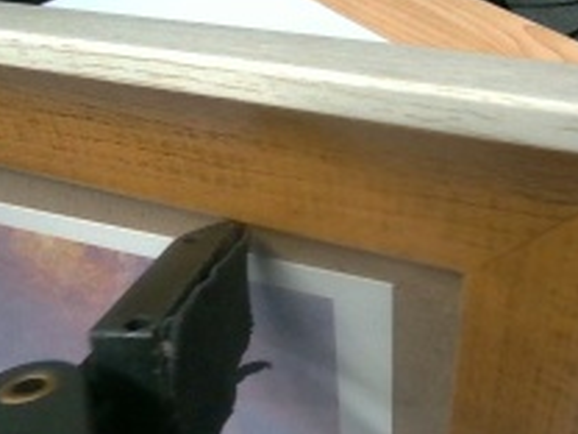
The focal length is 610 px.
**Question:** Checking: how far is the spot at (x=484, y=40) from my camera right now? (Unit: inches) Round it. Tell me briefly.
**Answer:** 16 inches from the camera.

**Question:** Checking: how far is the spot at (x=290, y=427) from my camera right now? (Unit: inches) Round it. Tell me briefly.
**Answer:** 5 inches from the camera.

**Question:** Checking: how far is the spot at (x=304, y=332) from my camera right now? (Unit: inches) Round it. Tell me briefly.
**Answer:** 4 inches from the camera.

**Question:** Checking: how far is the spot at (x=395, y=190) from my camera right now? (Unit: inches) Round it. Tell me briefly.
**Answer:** 3 inches from the camera.

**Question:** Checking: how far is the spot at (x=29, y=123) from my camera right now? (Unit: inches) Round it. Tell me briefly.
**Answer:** 4 inches from the camera.

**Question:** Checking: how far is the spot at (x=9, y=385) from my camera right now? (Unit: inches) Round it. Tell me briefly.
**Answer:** 3 inches from the camera.

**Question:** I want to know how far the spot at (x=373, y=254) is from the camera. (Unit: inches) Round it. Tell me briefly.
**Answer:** Roughly 3 inches from the viewpoint.

